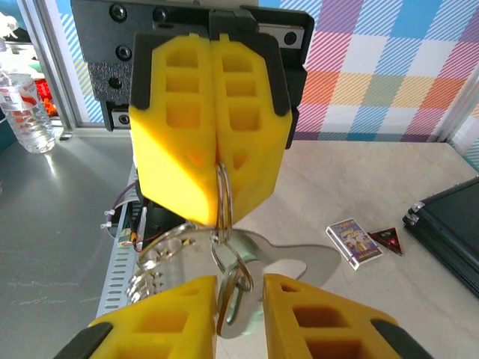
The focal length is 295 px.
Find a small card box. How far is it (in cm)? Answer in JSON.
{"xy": [355, 243], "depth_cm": 51.4}
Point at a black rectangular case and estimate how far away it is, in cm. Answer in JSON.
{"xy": [449, 225], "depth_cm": 49.4}
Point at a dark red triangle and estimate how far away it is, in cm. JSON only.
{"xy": [387, 238], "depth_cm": 54.2}
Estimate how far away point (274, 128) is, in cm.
8.9
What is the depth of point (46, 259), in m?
0.459
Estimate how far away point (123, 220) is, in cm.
53.0
